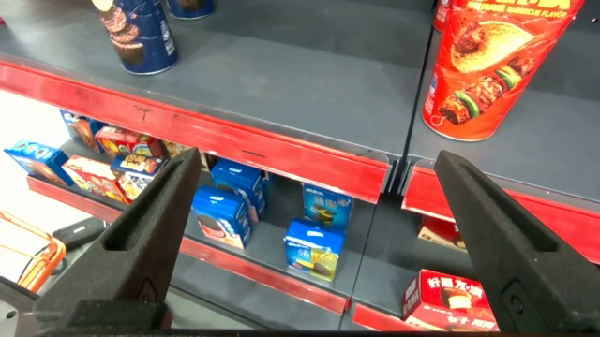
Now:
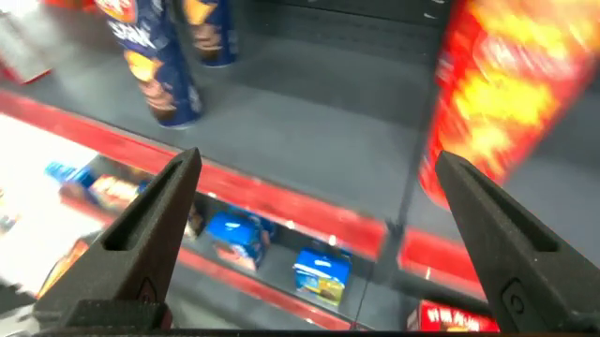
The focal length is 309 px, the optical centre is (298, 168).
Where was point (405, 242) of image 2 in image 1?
[410, 184]
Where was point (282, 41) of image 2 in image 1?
out of view
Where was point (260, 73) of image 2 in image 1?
[242, 21]
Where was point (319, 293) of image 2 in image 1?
[312, 268]
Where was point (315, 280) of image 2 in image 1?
[307, 252]
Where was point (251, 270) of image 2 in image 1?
[239, 248]
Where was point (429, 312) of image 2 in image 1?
[430, 280]
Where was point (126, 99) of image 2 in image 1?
[90, 48]
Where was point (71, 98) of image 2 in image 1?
[25, 48]
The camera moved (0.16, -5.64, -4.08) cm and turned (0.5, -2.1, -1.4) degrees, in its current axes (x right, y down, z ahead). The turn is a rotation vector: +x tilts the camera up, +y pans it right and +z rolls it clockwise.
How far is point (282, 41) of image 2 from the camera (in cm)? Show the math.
Same point in image 1: out of view, so can't triangulate
Estimated depth ≈ 52.5 cm
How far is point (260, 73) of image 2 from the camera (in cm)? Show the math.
Same point in image 1: (242, 21)
Lens distortion: small
With the camera's turn undone = (242, 21) rotated by (-0.5, 2.1, 1.4) degrees = (257, 24)
Disparity in y = 24 − 73 = -49 px
Pixels from centre = 24 − 168 = -144 px
Depth = (focal length × move down − pixels from centre × move ahead) / disparity = (309 × (-5.64) − (-144) × (-4.08)) / (-49) = (-1742.76 − 587.52) / (-49) = -2330.28 / (-49) = 47.6 cm
